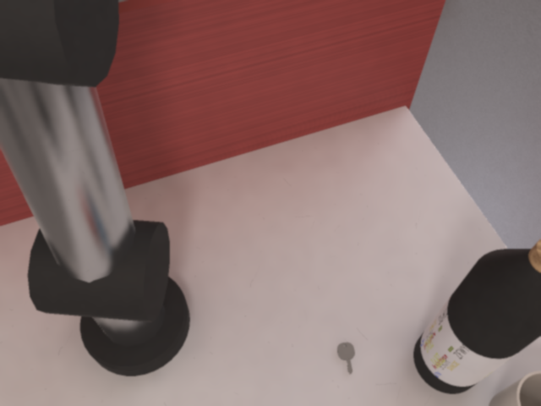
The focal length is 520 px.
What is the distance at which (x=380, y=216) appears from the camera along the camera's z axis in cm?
81.5

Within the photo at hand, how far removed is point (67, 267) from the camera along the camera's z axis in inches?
19.69

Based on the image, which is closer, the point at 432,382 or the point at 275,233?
the point at 432,382

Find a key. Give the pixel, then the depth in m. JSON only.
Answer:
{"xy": [347, 353], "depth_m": 0.694}

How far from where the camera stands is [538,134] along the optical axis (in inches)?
72.90

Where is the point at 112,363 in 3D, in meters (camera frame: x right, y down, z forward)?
(-0.198, 0.202, 0.653)

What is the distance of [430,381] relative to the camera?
665mm

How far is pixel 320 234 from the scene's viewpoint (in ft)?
2.615

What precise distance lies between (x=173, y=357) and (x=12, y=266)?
28.5cm

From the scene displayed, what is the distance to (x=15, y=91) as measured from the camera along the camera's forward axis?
0.344 meters

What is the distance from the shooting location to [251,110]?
801mm

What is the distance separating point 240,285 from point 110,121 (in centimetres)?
29.3

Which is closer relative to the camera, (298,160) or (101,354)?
(101,354)

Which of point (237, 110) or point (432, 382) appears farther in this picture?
point (237, 110)

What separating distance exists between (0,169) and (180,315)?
31.7 cm

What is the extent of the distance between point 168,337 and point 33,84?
0.415 m

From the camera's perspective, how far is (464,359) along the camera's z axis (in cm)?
56.7

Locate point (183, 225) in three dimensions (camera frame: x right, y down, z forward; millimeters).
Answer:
(-135, 35, 804)
